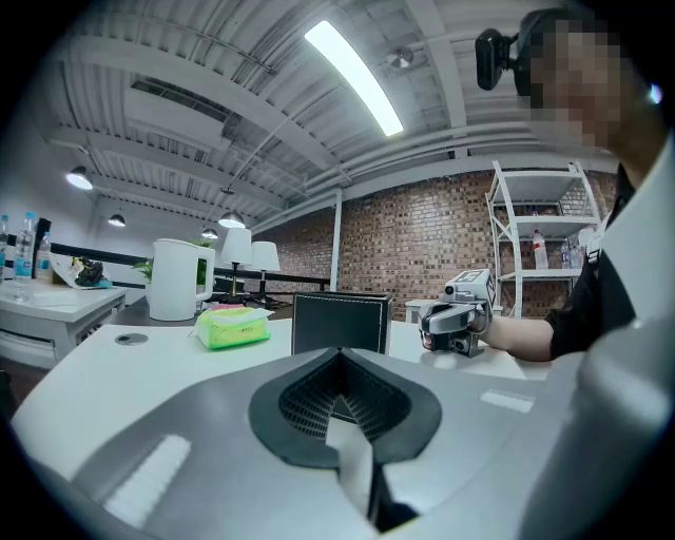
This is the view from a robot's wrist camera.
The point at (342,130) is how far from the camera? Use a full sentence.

The camera sees the point at (342,130) at a depth of 1.77 m.

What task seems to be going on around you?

A person wearing a headset seems to be using a hand-held device at a white table, but the exact goal isn't clear.

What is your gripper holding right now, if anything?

Nothing visible.

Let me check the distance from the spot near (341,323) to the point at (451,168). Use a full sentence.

The real-world distance between the spot near (341,323) and the point at (451,168) is approximately 2.52 m.

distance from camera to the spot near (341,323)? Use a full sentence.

The scene depth at the spot near (341,323) is 0.18 m.

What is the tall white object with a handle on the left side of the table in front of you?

It looks like a white electric kettle or pitcher.

